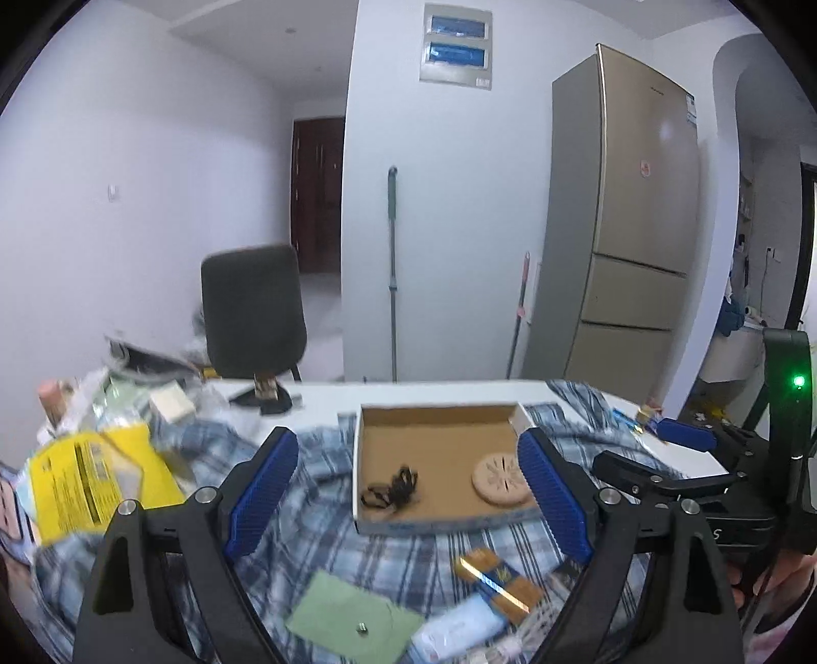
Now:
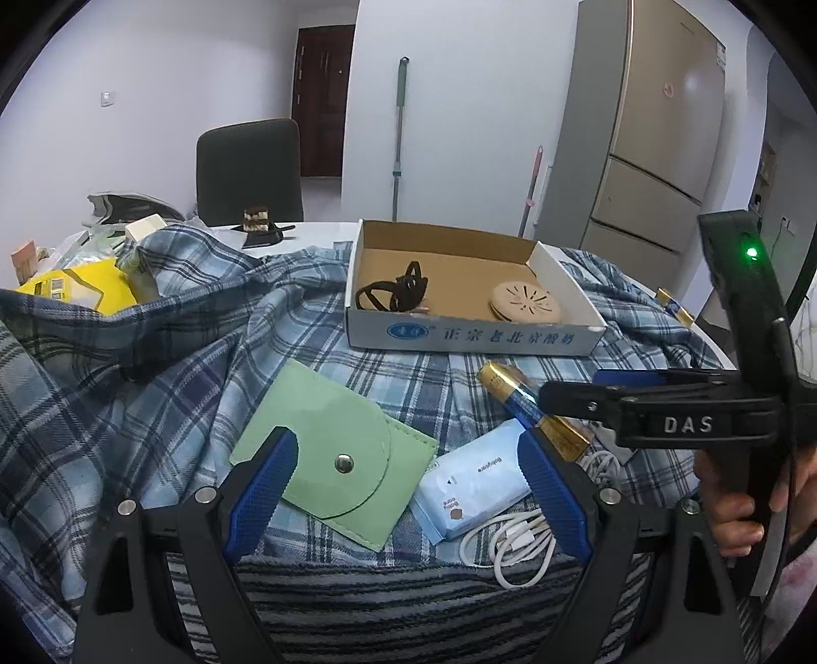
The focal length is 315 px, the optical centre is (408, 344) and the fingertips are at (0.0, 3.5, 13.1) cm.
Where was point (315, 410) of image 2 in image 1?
[341, 601]
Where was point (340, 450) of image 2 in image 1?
[359, 621]
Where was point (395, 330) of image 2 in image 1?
[393, 527]
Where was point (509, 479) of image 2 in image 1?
[470, 635]
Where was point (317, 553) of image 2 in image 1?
out of view
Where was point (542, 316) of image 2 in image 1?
[514, 491]
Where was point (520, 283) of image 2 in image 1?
[499, 455]
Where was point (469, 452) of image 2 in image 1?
[445, 618]
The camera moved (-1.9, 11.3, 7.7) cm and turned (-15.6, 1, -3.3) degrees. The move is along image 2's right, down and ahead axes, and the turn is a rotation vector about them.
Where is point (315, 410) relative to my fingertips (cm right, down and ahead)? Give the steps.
Match in image 1: (341, 601)
Lens distortion: too large to triangulate
Depth ~ 15.8 cm
Right of the camera ~ -4.9 cm
Down from the camera ~ 3.5 cm
From the fingertips = (right, down, depth) - fingertips = (-4.9, 3.5, 15.8) - (0.0, 3.5, 13.1) = (-4.9, 0.0, 2.7) cm
Between the fingers? no
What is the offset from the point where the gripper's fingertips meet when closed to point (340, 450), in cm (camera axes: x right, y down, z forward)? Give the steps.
Match in image 1: (359, 621)
Lens distortion: too large to triangulate
Depth ~ 15.2 cm
Right of the camera ~ -3.4 cm
Down from the camera ~ 5.4 cm
From the fingertips = (right, down, depth) - fingertips = (-3.4, 5.4, 15.2) - (0.0, 3.5, 13.1) = (-3.4, 1.9, 2.1) cm
Between the fingers? no
